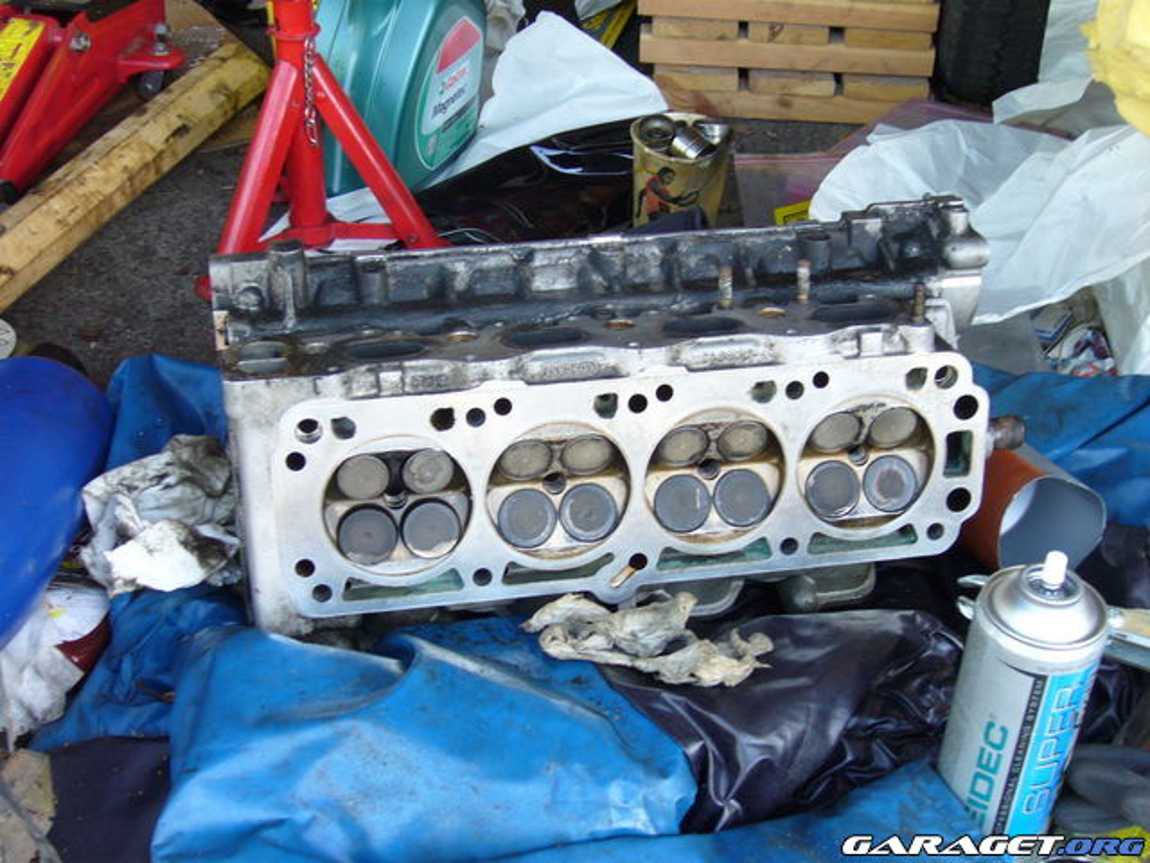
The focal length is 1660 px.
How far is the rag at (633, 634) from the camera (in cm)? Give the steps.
Endpoints: (533, 614), (767, 666)
Physical size ≈ 13.8 cm
Apparent size = √((767 − 533)² + (666 − 614)²) = 240 px
Depth = focal length × physical size ÷ apparent size = 1660 × 13.8 ÷ 240 = 95.5 cm
